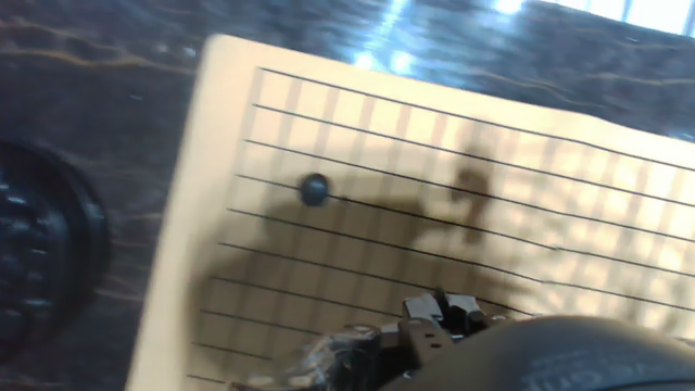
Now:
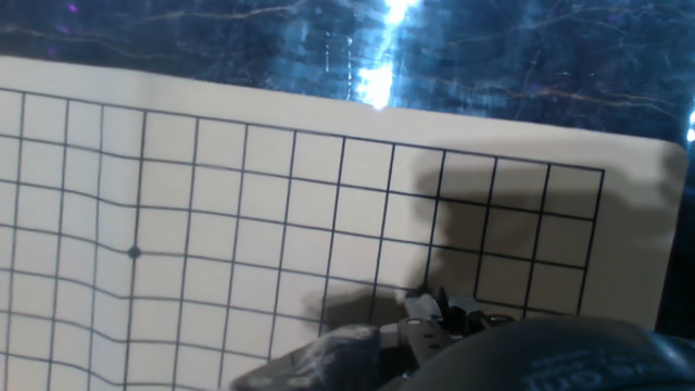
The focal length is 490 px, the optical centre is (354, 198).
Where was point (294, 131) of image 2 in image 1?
[679, 168]
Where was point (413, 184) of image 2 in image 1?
out of view
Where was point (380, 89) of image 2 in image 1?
out of view
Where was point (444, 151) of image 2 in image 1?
out of view
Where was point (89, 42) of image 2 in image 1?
[535, 87]
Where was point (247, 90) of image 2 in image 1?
[649, 135]
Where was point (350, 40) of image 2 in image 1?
out of view
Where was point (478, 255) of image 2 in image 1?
out of view
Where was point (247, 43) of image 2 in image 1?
[654, 101]
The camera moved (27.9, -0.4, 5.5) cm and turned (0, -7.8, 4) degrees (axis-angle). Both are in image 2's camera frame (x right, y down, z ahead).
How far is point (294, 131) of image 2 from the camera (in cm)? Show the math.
Match in image 1: (679, 168)
Lens distortion: small
With the camera's turn undone = (679, 168) rotated by (0, 7.8, -4) degrees = (782, 137)
Parallax in x = 782 - 294 = 488 px
Pixels from centre = 782 - 354 = 428 px
Depth = (focal length × move right - pixels from centre × move ahead) / parallax = (490 × 27.9 - 428 × 5.5) / 488 = (13671 - 2354) / 488 = 11317 / 488 = 23.2 cm
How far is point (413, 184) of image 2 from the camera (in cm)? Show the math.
Match in image 1: out of view, so can't triangulate
Estimated depth ≈ 23.1 cm
